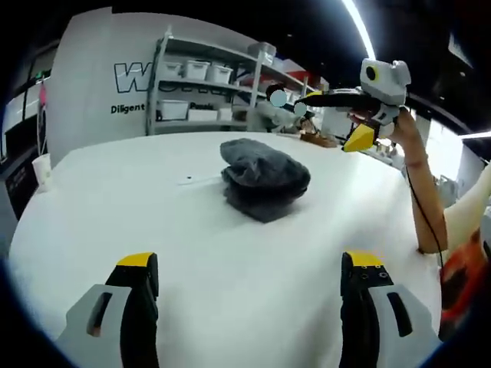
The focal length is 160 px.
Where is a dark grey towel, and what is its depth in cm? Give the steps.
Pixel: (265, 179)
Opposite edges: (241, 211), (272, 149)
Apparent size = sqrt((272 - 241)^2 + (211 - 149)^2) = 69 px
True size ≈ 11.3 cm
Depth = focal length * true size / apparent size = 160 * 11.3 / 69 = 26.2 cm
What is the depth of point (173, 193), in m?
0.281
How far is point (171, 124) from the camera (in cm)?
178.5
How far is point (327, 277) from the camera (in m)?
0.157
